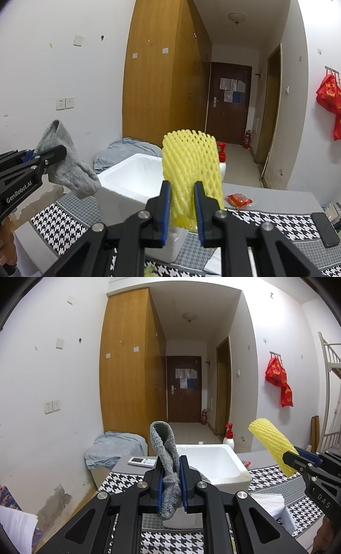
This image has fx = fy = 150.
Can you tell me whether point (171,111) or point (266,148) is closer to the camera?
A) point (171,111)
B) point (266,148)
A)
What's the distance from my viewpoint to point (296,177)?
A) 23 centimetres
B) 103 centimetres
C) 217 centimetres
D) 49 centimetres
B)
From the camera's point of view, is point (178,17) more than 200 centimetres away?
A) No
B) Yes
A)
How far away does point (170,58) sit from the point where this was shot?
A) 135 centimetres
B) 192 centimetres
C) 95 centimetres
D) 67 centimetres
A)
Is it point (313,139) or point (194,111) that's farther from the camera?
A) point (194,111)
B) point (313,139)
A)
